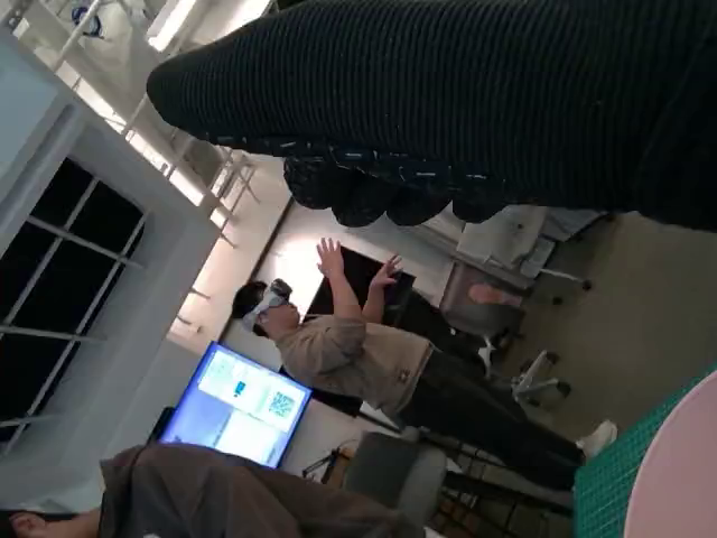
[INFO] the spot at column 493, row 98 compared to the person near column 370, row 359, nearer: spot at column 493, row 98
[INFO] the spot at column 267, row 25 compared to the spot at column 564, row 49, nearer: spot at column 564, row 49
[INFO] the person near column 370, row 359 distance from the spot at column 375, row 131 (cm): 135
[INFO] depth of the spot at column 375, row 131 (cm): 8
